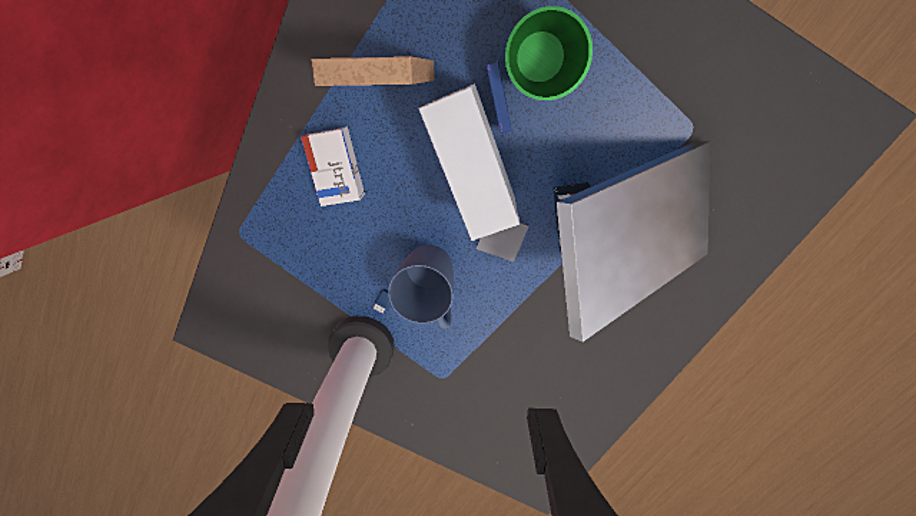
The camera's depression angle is 67 degrees.
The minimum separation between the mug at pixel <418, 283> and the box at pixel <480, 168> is 2.3 inches.
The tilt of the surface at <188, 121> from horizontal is 90 degrees.
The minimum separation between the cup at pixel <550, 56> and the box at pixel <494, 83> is 0.4 inches.
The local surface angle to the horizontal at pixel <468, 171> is 0 degrees.
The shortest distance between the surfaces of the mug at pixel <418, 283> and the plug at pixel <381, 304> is 1.2 inches.
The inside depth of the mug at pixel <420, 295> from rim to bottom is 3.0 inches.
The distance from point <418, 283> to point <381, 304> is 2.3 inches.
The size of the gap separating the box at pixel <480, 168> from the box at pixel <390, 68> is 0.8 inches.
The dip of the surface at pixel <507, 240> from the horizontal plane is 0 degrees.
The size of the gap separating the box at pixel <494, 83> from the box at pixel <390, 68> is 2.2 inches.
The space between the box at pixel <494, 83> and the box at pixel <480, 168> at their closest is 0.4 inches.
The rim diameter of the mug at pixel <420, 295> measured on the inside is 2.8 inches.
